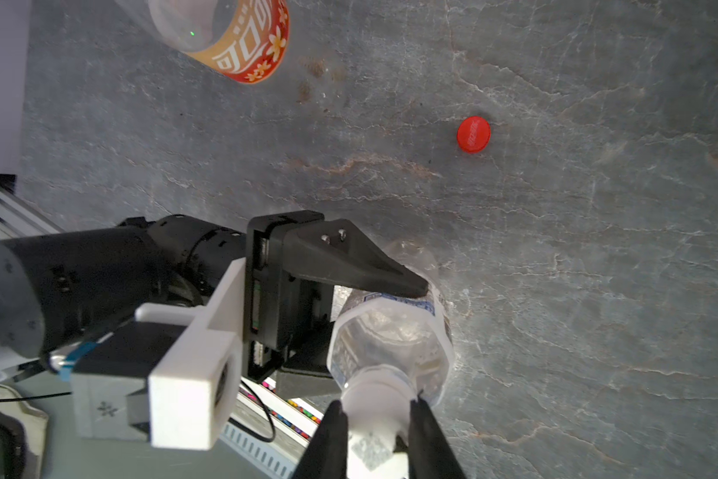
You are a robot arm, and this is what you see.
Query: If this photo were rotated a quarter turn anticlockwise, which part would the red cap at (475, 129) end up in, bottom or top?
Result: Top
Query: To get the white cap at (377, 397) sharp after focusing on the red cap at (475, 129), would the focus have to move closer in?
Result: Yes
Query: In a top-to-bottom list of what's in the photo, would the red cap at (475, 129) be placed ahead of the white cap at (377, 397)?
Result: Yes
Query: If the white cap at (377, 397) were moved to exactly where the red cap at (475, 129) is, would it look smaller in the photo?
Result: Yes
